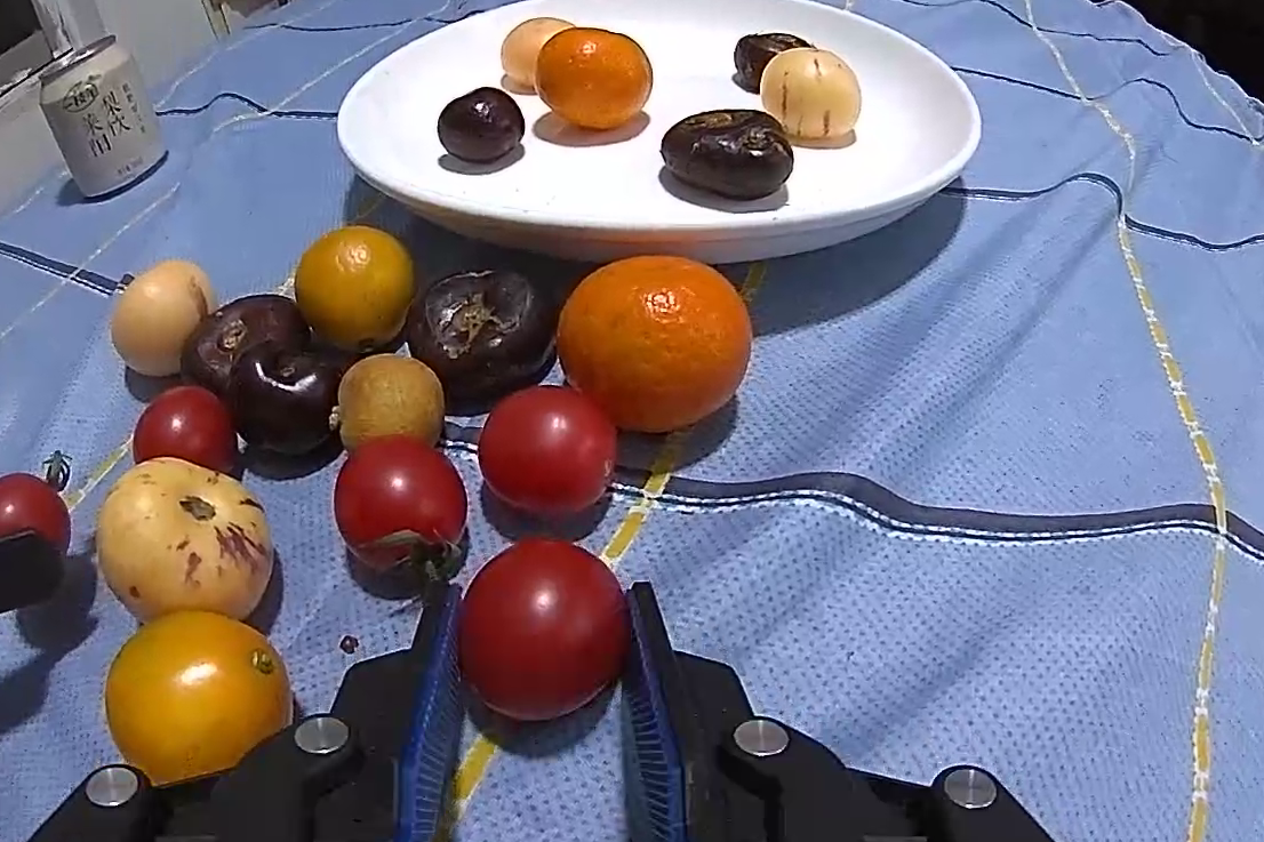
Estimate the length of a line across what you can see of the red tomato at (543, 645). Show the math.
Real span ≈ 3.1 cm
Edges: (542, 719), (546, 540)
Span in pixels = √((546 − 542)² + (719 − 540)²) = 179 px
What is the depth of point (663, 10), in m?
0.33
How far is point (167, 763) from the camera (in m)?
0.10
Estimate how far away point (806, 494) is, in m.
0.15
